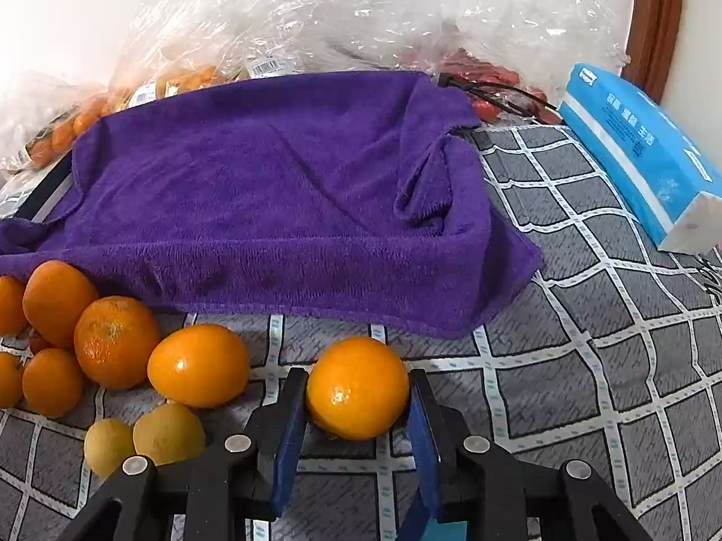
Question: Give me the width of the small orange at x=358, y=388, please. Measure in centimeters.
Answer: That'd be about 3.1 centimeters.

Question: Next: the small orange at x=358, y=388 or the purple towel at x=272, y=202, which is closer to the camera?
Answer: The small orange is in front.

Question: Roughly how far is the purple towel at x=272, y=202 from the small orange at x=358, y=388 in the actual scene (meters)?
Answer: About 0.129 meters.

